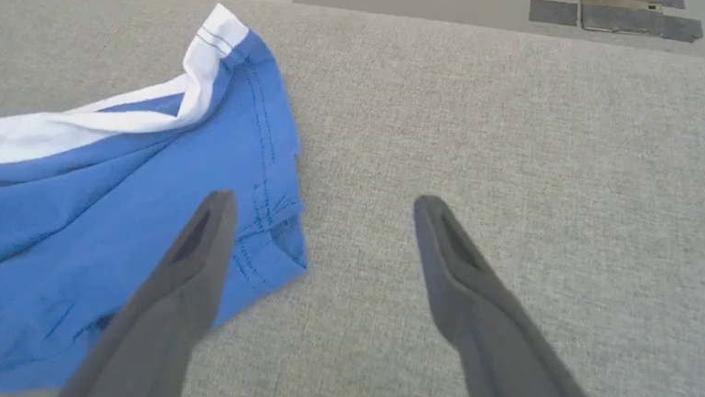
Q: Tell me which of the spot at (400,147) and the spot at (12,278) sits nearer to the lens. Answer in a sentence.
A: From the camera's viewpoint, the closer of the spot at (400,147) and the spot at (12,278) is the spot at (12,278).
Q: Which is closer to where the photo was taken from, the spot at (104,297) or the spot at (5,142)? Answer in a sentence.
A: Comparing the spot at (104,297) and the spot at (5,142), the smaller distance from the camera belongs to the spot at (104,297).
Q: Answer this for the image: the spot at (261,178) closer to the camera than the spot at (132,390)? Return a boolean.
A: false
